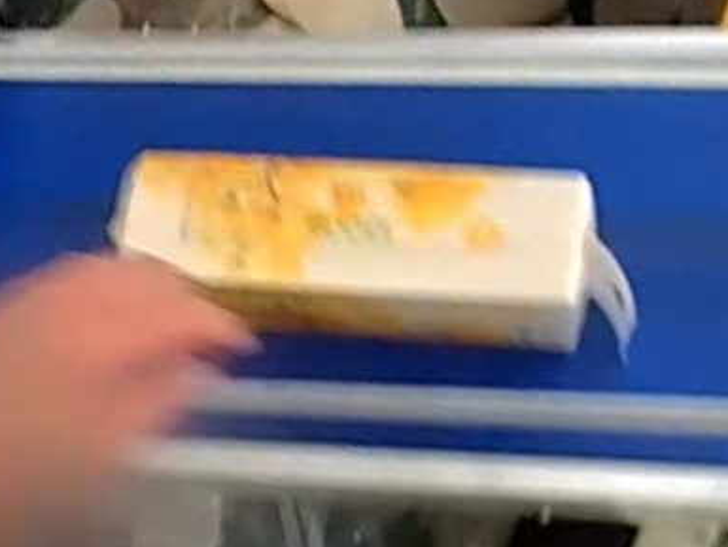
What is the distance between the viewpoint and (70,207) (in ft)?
3.293

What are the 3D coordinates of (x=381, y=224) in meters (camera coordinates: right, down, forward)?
(0.012, -0.033, 0.802)

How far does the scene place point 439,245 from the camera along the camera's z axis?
31.08 inches

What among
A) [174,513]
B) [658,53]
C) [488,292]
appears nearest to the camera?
[488,292]

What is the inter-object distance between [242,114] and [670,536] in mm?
586

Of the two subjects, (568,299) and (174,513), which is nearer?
(568,299)

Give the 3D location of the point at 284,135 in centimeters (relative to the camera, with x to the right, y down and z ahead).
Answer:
(-6.7, -11.7, 100.8)

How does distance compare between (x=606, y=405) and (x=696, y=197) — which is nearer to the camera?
(x=606, y=405)

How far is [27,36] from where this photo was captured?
1.028 meters

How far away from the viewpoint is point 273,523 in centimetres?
145.8

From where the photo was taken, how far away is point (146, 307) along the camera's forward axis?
52.7cm

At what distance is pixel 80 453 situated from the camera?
509mm

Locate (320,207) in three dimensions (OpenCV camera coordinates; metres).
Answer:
(-0.029, -0.045, 0.811)

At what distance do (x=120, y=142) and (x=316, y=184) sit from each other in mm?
260

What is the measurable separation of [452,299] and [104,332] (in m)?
0.314

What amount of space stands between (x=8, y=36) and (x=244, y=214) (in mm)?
350

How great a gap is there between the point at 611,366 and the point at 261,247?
0.271 m

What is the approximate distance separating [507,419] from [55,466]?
0.425m

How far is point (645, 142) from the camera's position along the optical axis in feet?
3.142

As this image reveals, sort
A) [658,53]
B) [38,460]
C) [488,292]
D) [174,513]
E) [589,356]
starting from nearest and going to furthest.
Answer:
[38,460] → [488,292] → [589,356] → [658,53] → [174,513]

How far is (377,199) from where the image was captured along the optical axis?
2.659 ft

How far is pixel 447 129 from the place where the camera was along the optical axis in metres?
0.990
